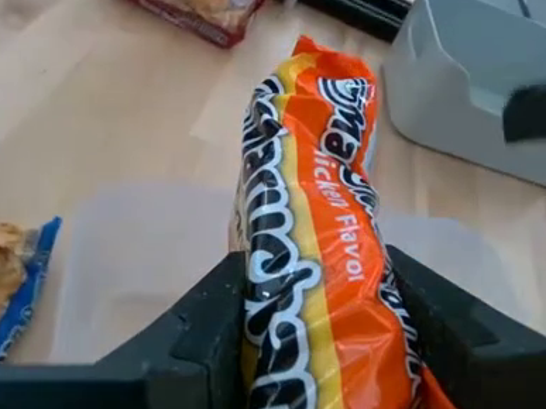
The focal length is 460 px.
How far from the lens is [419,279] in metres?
0.089

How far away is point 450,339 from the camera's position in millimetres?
68

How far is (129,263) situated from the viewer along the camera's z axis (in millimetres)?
245

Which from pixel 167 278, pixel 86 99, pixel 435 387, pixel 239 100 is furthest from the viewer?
pixel 239 100

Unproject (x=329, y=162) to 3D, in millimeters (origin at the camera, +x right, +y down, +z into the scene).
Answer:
(12, -9, 103)

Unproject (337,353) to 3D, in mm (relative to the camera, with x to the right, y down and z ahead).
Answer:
(10, 24, 73)

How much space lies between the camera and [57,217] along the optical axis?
0.228 meters

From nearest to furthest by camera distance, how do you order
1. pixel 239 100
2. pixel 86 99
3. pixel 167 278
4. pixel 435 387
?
pixel 435 387
pixel 167 278
pixel 86 99
pixel 239 100

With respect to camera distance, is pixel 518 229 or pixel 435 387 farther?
pixel 518 229

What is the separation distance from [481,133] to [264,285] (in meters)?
0.346

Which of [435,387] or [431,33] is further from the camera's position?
[431,33]

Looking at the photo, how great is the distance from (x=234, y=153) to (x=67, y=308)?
0.152 metres

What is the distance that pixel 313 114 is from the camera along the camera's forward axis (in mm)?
113

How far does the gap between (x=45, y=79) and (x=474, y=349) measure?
31.5cm

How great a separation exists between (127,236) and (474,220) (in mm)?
264

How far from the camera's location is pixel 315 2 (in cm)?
47.5

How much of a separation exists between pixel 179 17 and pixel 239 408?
0.360 metres

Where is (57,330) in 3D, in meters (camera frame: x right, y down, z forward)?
(-0.102, 0.060, 0.212)

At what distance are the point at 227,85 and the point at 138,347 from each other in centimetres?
32.0

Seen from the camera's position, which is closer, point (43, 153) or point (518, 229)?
point (43, 153)

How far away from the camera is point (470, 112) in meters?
0.359

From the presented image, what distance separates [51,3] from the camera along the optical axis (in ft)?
1.137

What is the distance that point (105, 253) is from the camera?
0.243 metres
